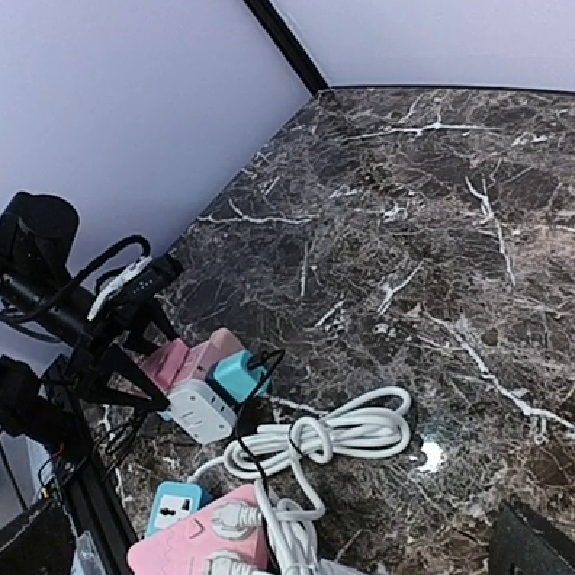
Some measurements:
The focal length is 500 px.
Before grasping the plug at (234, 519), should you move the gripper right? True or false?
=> false
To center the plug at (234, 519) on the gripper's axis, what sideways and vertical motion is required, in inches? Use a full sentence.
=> The sideways and vertical offset from the gripper's axis to the plug at (234, 519) is 1.4 in to the left and 8.3 in down.
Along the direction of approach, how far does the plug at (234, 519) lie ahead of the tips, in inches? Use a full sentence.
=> The gripper's remaining advance to be level with the plug at (234, 519) is 6.6 in.
